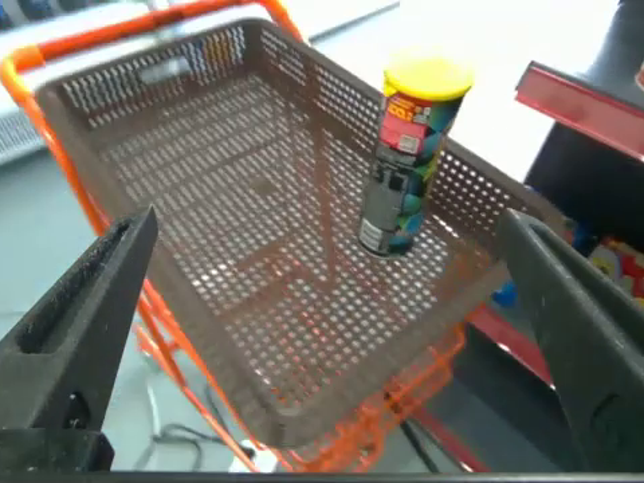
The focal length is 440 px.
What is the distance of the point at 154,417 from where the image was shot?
1.074m

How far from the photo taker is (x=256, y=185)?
575mm

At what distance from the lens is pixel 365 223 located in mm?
487

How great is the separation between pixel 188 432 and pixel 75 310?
110.0cm

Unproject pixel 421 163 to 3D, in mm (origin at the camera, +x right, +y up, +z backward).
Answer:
(88, 69, -396)

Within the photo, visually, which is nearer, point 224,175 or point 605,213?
point 224,175

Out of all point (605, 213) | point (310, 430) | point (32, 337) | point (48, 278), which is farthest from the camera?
point (48, 278)

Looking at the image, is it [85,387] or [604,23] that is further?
[604,23]

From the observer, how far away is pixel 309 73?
64.4cm

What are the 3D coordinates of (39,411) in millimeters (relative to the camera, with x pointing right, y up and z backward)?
(-45, -27, -67)

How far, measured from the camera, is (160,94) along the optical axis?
0.648 m

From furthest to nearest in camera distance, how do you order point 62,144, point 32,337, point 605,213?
point 605,213 → point 62,144 → point 32,337

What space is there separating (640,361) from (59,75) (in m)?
0.679

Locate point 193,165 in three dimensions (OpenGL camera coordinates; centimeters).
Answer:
(-17.5, 10.4, -59.5)

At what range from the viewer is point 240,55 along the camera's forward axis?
0.700m

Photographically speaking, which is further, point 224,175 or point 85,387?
point 224,175

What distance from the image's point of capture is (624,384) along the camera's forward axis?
82 mm

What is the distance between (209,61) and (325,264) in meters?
0.387

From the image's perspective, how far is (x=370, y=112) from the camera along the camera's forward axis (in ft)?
1.919

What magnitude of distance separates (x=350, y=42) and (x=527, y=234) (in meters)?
2.221

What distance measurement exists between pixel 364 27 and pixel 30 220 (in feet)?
5.735

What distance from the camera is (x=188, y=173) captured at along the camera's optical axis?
58.7 cm

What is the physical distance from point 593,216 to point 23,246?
5.581 ft
